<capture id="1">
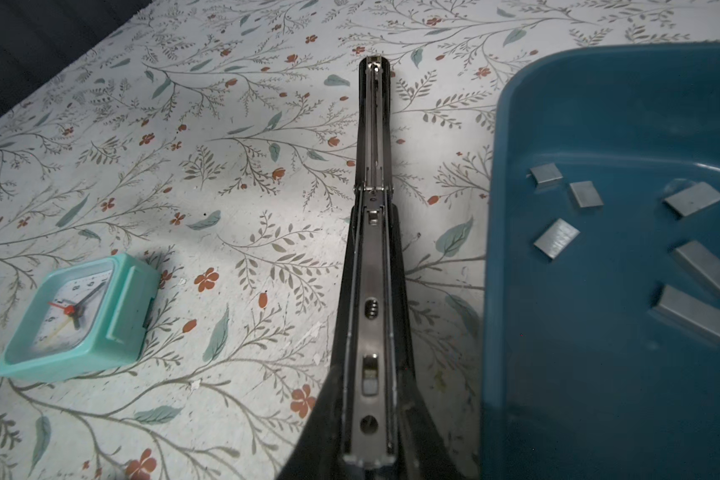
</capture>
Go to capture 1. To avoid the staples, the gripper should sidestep left.
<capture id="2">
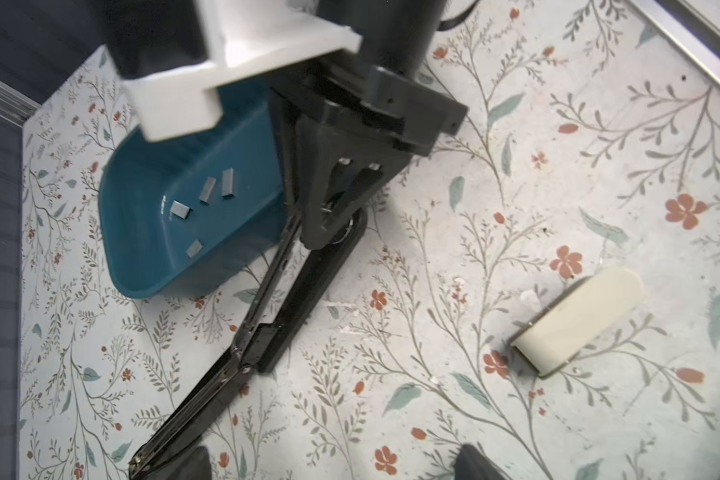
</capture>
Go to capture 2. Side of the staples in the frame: left.
